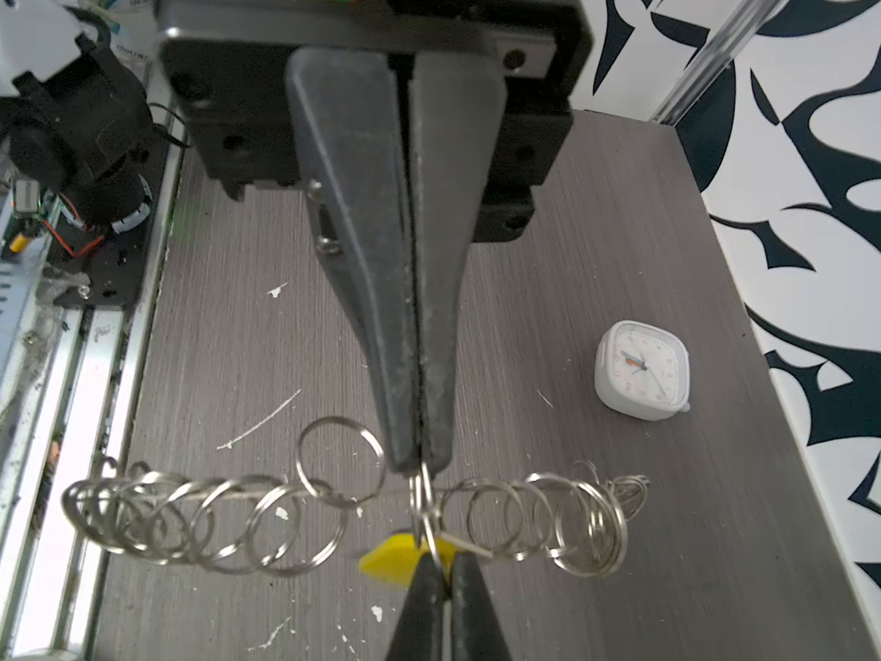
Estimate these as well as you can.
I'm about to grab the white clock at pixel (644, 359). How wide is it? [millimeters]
103 mm
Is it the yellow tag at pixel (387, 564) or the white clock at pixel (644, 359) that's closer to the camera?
the yellow tag
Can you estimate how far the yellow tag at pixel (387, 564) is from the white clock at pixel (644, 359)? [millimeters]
457 mm
